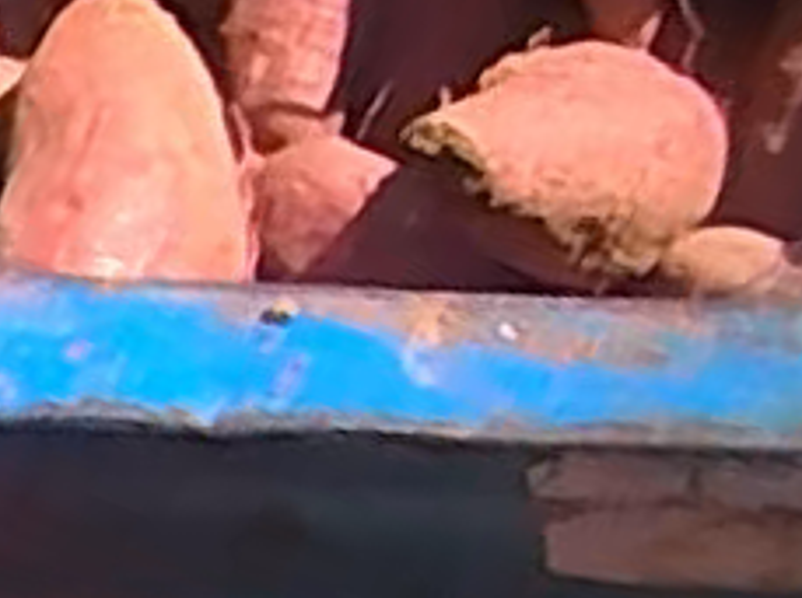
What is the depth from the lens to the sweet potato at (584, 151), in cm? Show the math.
Edges: (484, 248), (694, 79)
Actual size across the view: about 6.8 cm
Size in pixels = sqrt((694 - 484)^2 + (248 - 79)^2) = 270 px
Focal length: about 2090 px
Depth = focal length * actual size / size in pixels = 2090 * 6.8 / 270 = 52.6 cm
